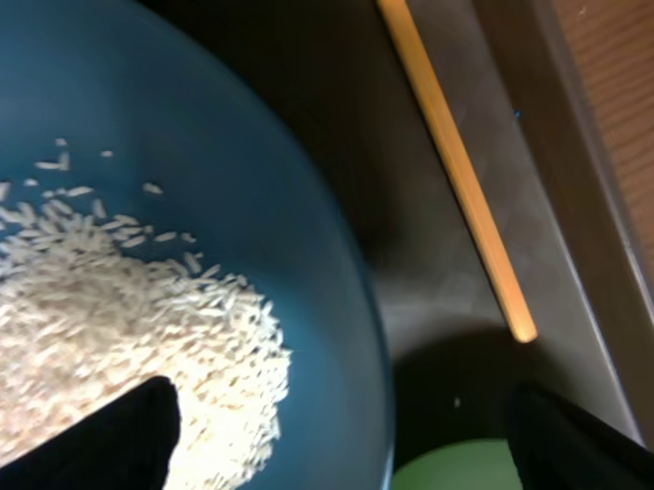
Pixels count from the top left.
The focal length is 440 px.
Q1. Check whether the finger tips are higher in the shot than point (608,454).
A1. yes

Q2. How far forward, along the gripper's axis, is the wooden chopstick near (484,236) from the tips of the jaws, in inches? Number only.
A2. 2.2

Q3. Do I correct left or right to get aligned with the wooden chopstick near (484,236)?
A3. right

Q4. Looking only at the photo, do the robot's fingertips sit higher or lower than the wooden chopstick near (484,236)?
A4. lower

